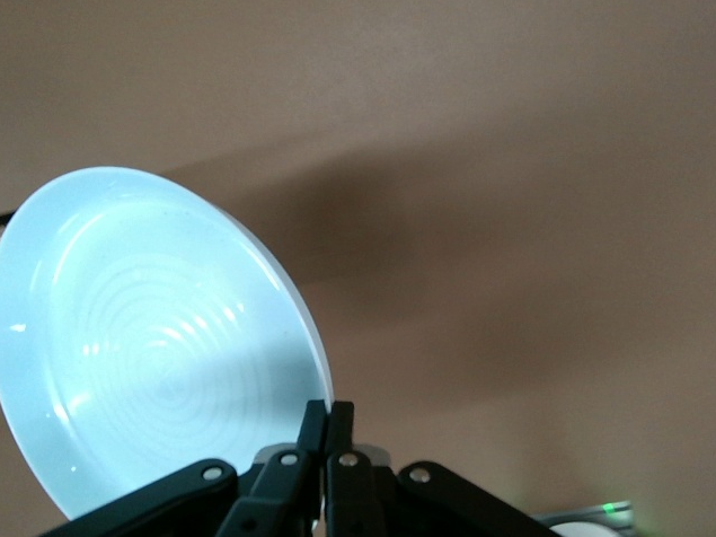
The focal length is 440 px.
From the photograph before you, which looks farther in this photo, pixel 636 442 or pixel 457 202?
pixel 636 442

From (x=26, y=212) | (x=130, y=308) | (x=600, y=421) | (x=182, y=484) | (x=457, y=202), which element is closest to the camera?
(x=182, y=484)

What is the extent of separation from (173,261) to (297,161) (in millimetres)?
330

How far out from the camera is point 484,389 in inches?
22.58

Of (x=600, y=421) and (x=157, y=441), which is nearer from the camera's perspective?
(x=157, y=441)

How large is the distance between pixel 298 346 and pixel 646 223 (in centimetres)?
46.4

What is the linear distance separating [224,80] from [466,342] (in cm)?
41.6

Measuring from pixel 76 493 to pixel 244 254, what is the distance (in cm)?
14.6

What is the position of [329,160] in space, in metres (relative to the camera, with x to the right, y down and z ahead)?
(-0.032, -0.120, 0.488)

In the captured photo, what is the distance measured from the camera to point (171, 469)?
205 mm

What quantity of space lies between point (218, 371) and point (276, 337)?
0.036 metres

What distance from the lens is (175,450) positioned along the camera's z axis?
0.204 metres

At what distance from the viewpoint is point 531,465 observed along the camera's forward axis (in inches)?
24.06

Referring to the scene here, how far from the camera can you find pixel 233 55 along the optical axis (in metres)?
0.459

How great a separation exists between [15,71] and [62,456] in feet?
1.588

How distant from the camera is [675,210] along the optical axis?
18.40 inches

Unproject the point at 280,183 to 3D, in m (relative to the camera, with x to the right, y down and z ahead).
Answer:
(-0.090, -0.098, 0.503)

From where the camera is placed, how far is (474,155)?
46.9cm

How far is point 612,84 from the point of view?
0.431 meters

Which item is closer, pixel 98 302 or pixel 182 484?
pixel 182 484

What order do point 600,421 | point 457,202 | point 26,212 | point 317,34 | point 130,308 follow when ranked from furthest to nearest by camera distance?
1. point 600,421
2. point 457,202
3. point 317,34
4. point 130,308
5. point 26,212

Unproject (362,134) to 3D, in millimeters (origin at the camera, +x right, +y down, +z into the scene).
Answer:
(5, -145, 474)

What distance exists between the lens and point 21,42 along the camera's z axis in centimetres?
47.7
